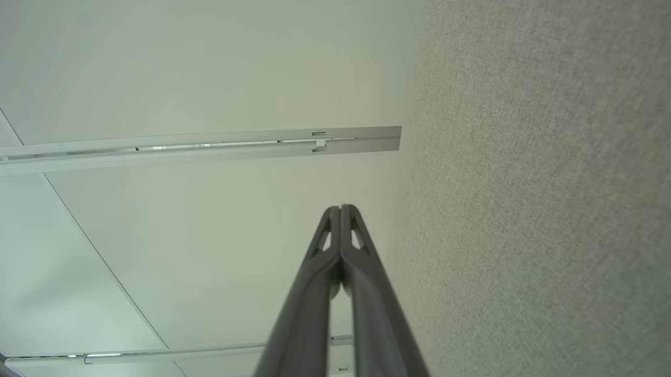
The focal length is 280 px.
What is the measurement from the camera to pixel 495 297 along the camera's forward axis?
20.2 cm

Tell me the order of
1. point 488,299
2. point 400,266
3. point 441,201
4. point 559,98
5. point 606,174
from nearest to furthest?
point 606,174, point 559,98, point 488,299, point 441,201, point 400,266

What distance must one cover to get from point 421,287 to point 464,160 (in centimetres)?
18.1

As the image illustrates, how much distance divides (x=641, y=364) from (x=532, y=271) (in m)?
0.062

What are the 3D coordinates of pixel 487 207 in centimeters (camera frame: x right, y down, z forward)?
(11.1, 1.4, 20.6)

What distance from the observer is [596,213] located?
0.127 meters

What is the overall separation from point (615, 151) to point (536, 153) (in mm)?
43

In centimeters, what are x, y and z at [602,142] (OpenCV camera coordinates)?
(11.9, -2.1, 12.4)

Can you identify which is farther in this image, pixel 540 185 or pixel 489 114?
pixel 489 114

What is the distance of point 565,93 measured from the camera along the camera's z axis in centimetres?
14.0

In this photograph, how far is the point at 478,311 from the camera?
225 millimetres

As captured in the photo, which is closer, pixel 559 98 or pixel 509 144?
pixel 559 98

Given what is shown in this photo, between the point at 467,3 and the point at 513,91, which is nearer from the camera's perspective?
the point at 513,91

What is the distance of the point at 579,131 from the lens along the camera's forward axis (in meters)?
0.134

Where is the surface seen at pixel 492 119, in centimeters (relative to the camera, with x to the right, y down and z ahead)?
(10.9, -4.8, 19.7)

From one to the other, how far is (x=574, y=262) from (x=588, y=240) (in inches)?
0.57

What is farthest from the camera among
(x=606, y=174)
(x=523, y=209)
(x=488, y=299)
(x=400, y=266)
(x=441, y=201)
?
(x=400, y=266)

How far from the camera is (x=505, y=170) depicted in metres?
0.186

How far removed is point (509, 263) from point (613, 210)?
0.077 meters

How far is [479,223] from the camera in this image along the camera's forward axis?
0.218 metres

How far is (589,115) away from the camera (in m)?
0.129

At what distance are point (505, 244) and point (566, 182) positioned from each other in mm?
62

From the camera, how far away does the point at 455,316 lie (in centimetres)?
26.1
